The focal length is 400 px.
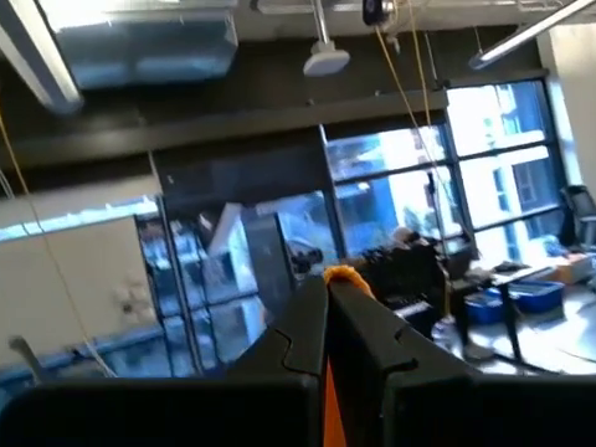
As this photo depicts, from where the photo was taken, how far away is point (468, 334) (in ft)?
11.99

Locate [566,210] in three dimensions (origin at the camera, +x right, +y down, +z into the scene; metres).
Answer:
(3.169, -0.154, 4.758)

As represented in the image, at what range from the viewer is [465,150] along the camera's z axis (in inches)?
173.45

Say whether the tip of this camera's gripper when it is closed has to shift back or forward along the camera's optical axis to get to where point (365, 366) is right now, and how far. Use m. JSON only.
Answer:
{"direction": "back", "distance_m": 0.040}

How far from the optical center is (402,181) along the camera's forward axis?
13.340 feet

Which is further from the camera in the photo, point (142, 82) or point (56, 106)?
point (142, 82)

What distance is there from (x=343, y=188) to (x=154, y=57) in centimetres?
193.7

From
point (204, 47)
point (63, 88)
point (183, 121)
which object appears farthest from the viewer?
point (183, 121)

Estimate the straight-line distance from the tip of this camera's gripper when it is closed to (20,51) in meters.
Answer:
2.66

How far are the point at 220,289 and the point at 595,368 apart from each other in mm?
2812

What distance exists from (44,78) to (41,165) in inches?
28.11

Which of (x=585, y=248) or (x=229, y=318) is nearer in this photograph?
(x=229, y=318)

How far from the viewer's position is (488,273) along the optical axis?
2.90 metres

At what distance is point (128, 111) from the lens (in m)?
3.07

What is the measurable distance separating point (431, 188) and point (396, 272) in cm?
205.1

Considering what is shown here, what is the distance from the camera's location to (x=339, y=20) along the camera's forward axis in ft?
11.50

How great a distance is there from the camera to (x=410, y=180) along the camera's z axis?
4.11m

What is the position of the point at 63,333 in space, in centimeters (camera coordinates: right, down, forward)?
(-169.2, 79.5, 287.0)

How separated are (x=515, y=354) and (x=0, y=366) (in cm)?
385.7

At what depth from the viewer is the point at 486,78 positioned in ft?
14.75

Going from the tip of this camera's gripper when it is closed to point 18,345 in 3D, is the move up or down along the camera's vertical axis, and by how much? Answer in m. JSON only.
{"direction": "down", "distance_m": 0.696}

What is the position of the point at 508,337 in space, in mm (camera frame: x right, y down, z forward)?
(1741, 940, 3337)

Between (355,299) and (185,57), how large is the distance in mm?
3194

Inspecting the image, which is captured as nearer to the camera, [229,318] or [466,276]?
[466,276]

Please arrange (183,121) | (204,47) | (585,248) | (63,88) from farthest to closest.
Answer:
(585,248) → (183,121) → (204,47) → (63,88)

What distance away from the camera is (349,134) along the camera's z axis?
3.85 meters

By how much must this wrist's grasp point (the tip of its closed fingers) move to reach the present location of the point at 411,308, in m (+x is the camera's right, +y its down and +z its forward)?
(0.681, 0.498, 2.347)
